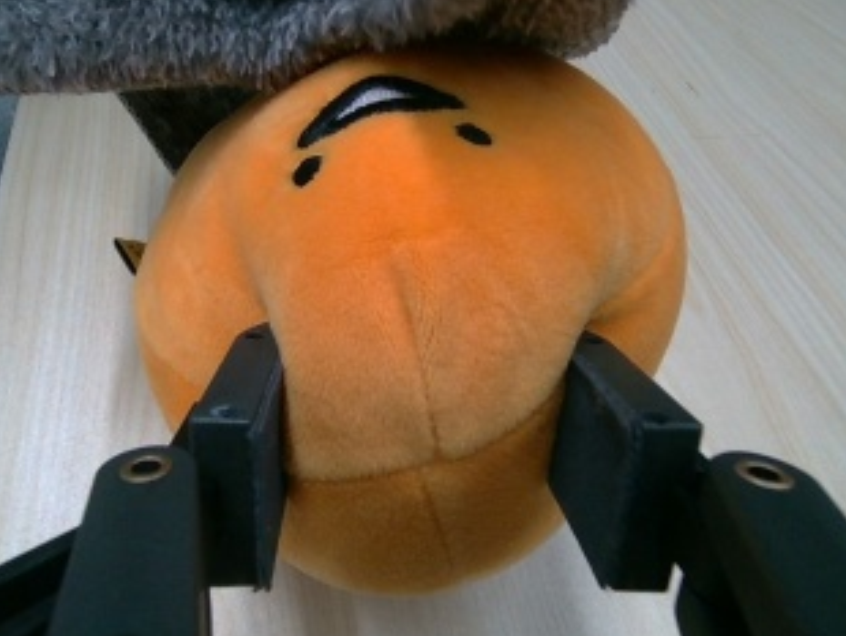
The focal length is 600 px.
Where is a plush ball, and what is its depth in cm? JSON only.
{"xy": [407, 227], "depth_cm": 7.6}
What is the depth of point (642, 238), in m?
0.094
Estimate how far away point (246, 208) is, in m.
0.089
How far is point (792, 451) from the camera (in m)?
0.195
